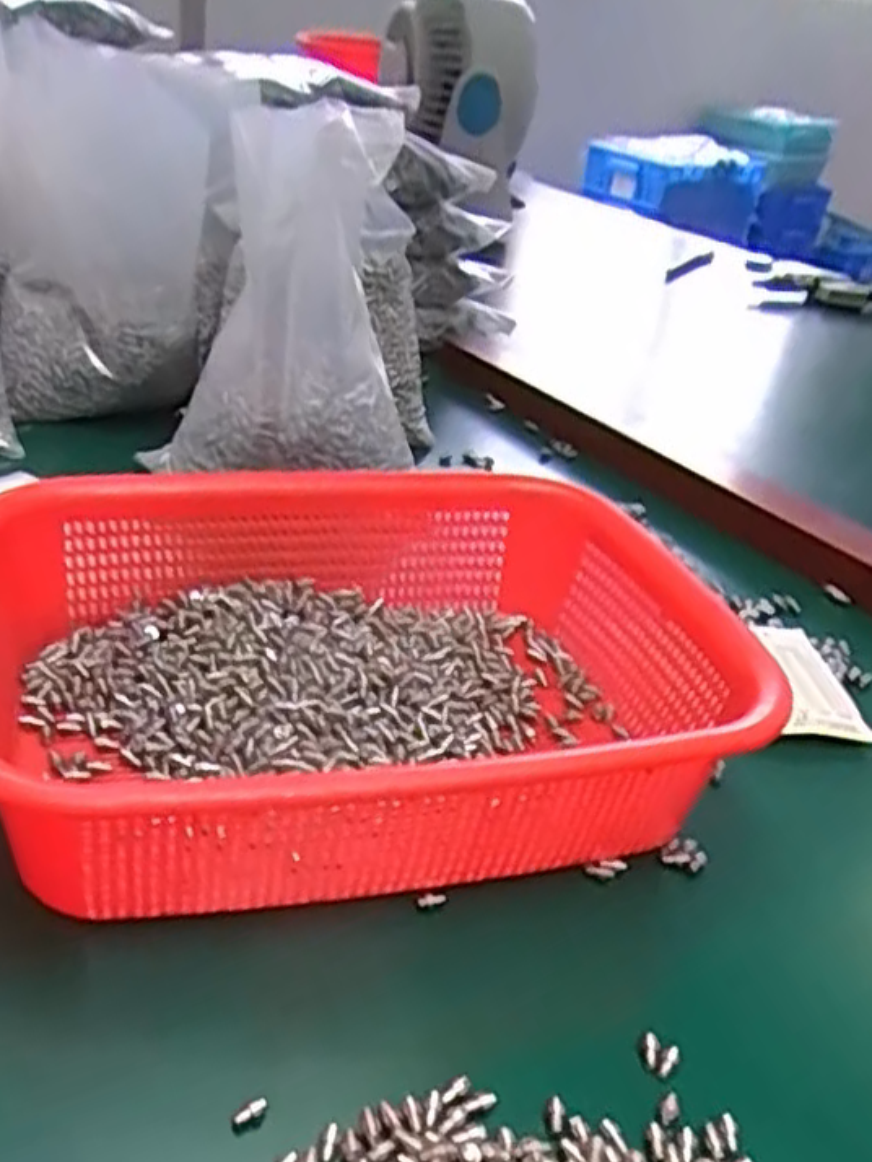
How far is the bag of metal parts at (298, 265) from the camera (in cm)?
52.4
